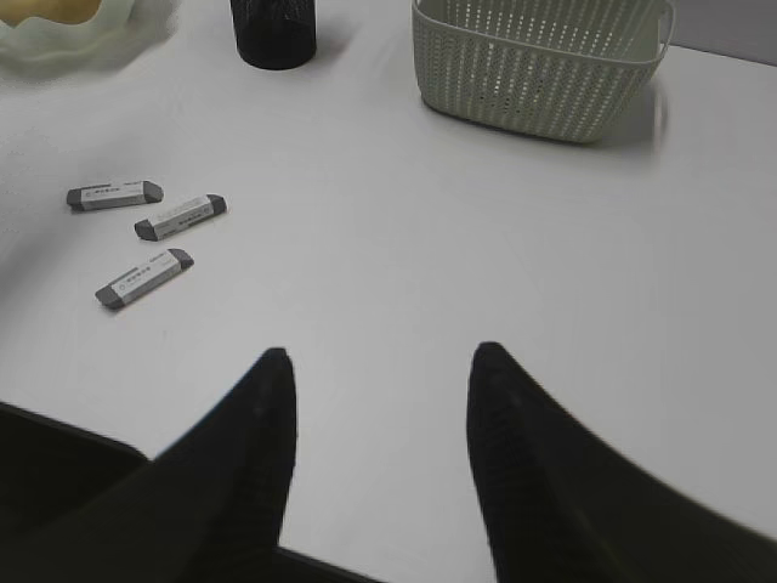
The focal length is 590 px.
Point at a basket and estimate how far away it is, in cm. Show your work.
Location: (540, 67)
Edges: (417, 71), (653, 71)
Apparent size = 653 − 417 = 236 px
Actual size ≈ 18.6 cm
Depth = focal length × actual size ÷ apparent size = 590 × 18.6 ÷ 236 = 46.5 cm
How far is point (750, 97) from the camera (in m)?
0.579
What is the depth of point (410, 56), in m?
0.591
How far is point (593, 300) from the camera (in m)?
0.416
